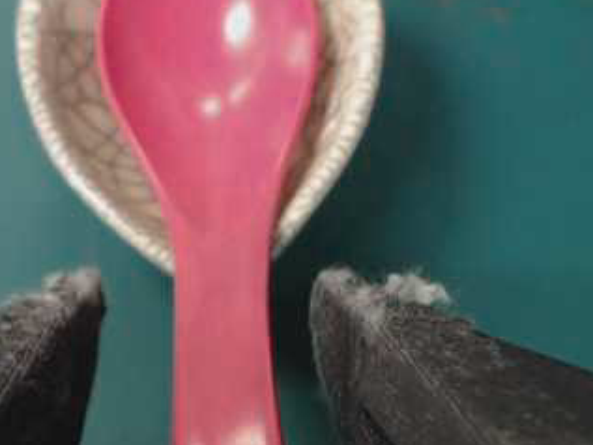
### How far does the spot at (216, 210) lie from the point of view of this shot?
Approx. 19.9 cm

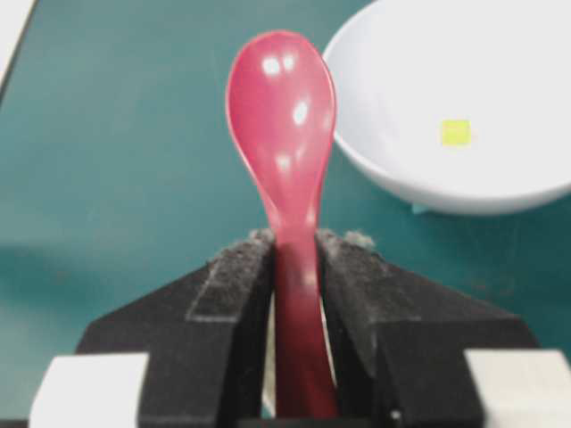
### How far does the spot at (310, 34) lie from the point of view of this shot?
Approx. 42.8 cm

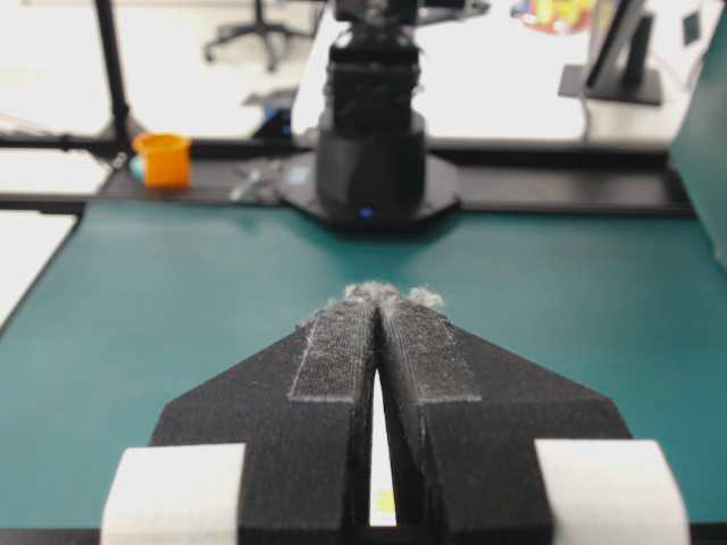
### How far does the spot at (348, 57) lie from the point of view of this shot?
Approx. 70.6 cm

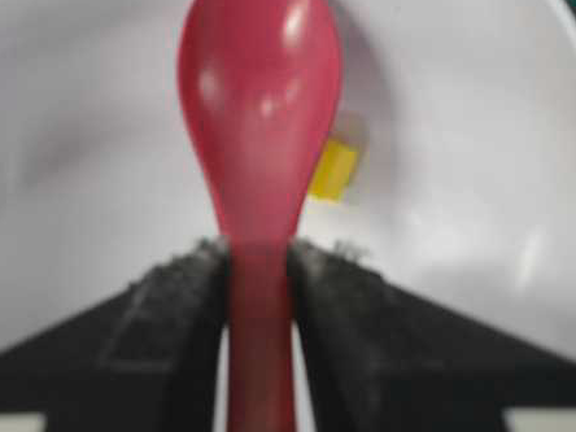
### How far does the block at (335, 169) lie from the point of view of this shot?
Approx. 22.3 cm

